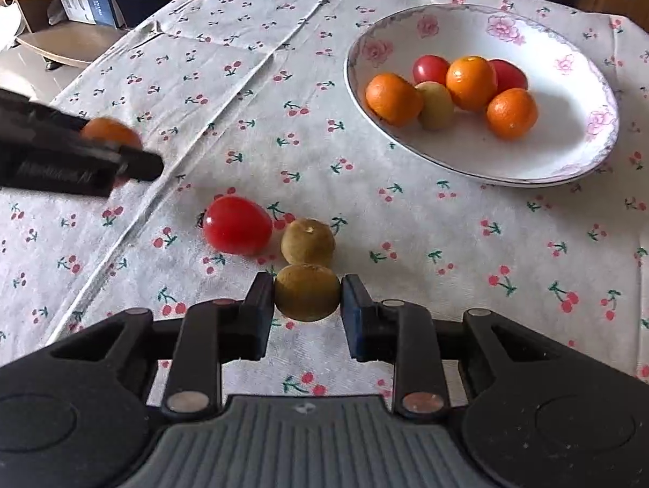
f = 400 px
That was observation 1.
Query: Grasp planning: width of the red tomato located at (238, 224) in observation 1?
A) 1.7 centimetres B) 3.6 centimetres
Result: B) 3.6 centimetres
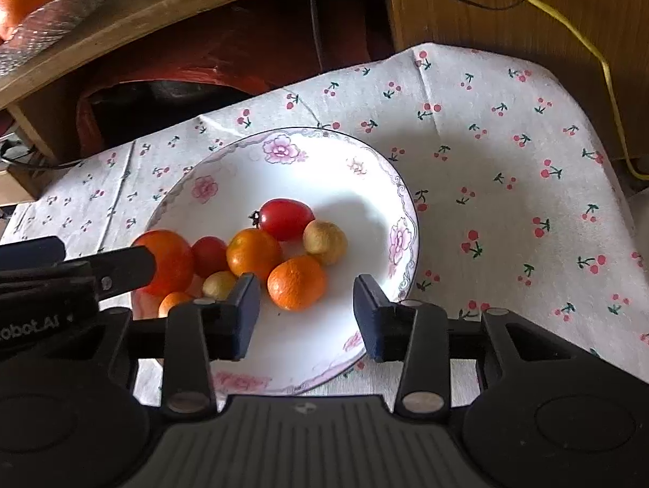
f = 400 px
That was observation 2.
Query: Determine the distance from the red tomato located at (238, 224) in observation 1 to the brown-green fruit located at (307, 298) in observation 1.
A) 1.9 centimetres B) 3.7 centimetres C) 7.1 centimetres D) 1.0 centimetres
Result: C) 7.1 centimetres
